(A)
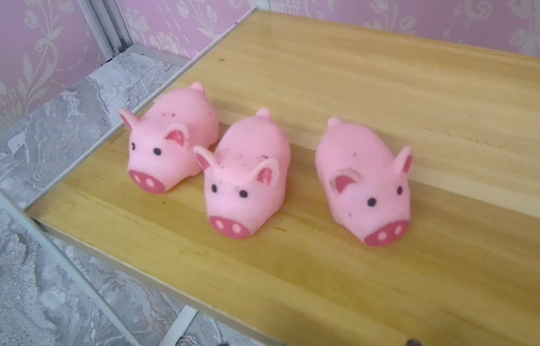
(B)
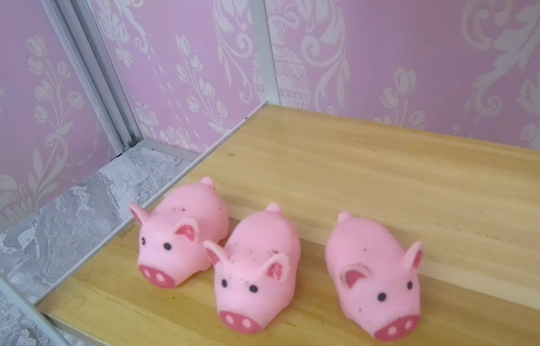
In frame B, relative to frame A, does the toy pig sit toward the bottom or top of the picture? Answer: bottom
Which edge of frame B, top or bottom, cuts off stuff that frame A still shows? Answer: bottom
